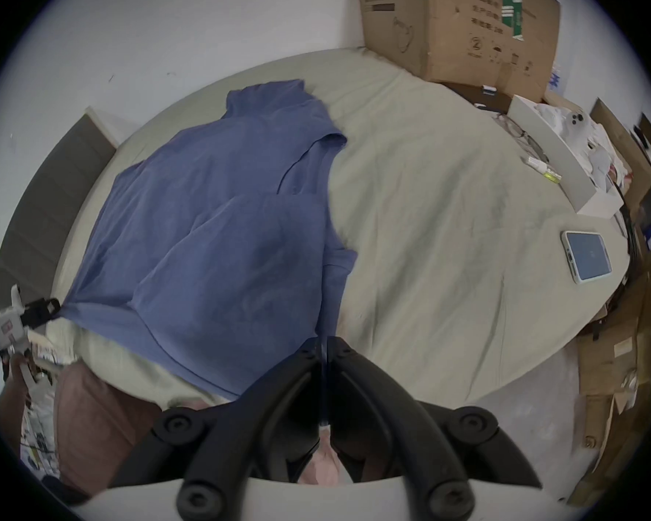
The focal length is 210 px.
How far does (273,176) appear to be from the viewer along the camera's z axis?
0.245 meters

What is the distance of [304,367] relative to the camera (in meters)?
0.078

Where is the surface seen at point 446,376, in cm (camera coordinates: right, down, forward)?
(9.5, 9.1, 13.0)

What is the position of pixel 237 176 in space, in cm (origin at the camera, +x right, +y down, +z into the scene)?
(-11.9, -11.3, 25.1)

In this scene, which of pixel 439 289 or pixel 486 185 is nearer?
pixel 439 289

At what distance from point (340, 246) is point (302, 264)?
0.124 feet

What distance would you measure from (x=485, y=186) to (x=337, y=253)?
203mm

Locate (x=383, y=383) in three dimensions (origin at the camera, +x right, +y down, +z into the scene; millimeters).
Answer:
(21, 44, 65)

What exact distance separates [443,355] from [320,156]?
0.259 meters

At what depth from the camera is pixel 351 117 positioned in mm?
277

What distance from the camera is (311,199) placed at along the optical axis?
219mm

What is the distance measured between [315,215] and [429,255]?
11.6 centimetres

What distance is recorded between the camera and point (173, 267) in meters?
0.197

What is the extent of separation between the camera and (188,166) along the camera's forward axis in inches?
10.39

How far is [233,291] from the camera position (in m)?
0.181

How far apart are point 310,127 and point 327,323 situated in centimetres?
27.1

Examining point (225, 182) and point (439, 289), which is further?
point (225, 182)

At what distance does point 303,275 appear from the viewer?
0.183 metres

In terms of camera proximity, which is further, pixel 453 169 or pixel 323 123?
pixel 323 123

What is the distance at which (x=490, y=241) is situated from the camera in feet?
0.548

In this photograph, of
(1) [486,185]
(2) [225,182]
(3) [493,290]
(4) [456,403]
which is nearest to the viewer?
(4) [456,403]

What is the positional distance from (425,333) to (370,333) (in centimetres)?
4.5

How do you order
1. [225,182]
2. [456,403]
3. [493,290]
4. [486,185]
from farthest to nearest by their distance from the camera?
1. [225,182]
2. [486,185]
3. [493,290]
4. [456,403]
